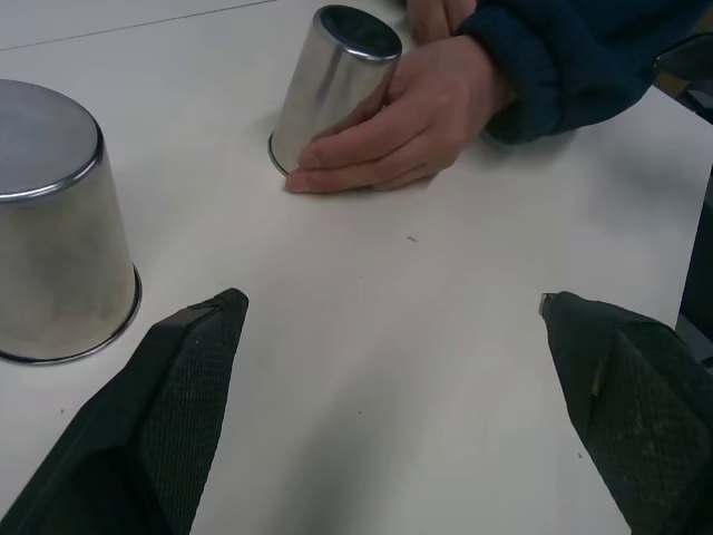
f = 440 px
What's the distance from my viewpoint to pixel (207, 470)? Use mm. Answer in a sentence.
Measured from the camera, pixel (207, 470) is 77 millimeters away.
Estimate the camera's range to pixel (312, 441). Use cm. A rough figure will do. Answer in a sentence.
From the viewpoint of this photo, pixel (312, 441) is 18 centimeters away.
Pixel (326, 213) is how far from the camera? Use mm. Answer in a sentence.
In this image, the depth of pixel (326, 213) is roughly 251 millimeters.
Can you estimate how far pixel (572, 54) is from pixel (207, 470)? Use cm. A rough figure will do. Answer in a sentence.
Pixel (572, 54) lies at a distance from pixel (207, 470) of about 30 centimeters.
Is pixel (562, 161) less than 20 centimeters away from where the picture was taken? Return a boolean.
False
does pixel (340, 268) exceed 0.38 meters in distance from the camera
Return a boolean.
False
